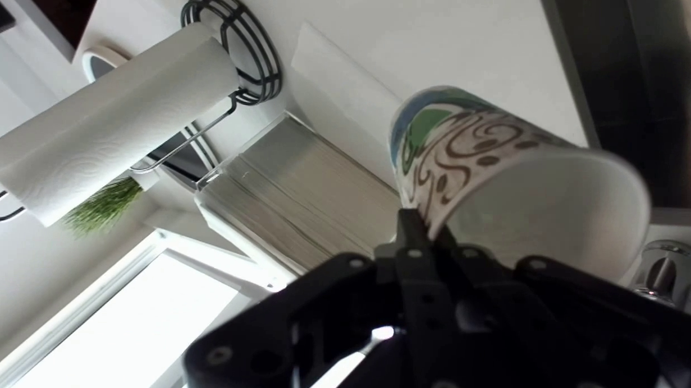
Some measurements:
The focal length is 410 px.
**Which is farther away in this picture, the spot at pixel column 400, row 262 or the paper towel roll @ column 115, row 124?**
The paper towel roll @ column 115, row 124

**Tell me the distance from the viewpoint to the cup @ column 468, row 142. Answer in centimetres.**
About 15.1 centimetres

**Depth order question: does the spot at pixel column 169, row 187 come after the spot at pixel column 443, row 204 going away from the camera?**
Yes

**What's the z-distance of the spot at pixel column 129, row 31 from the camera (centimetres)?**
About 75.0 centimetres

